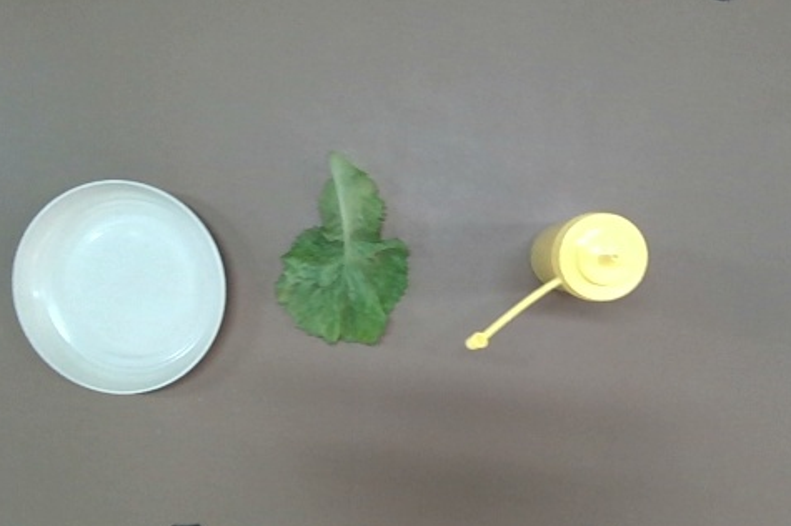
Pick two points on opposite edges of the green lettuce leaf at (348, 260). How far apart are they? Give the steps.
Actual span ~ 14.1 cm
Edges: (314, 333), (379, 198)
Span in pixels = sqrt((379 - 314)**2 + (333 - 198)**2) = 150 px
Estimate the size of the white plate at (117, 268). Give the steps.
Actual span ~ 19.7 cm
Edges: (21, 238), (215, 334)
Span in pixels = sqrt((215 - 21)**2 + (334 - 238)**2) = 216 px
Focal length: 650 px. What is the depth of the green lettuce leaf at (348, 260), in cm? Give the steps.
Distance = focal length * actual span / span in pixels = 650 * 14.1 / 150 = 61.1 cm
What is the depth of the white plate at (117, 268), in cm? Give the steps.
Distance = focal length * actual span / span in pixels = 650 * 19.7 / 216 = 59.3 cm
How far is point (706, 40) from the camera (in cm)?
59.1
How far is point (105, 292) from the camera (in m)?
0.610
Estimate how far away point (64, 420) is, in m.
0.627
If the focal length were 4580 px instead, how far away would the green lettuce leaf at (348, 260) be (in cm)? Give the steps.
Distance = focal length * actual span / span in pixels = 4580 * 14.1 / 150 = 430.5 cm
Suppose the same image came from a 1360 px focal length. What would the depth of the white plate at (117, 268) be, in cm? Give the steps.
Distance = focal length * actual span / span in pixels = 1360 * 19.7 / 216 = 124.0 cm
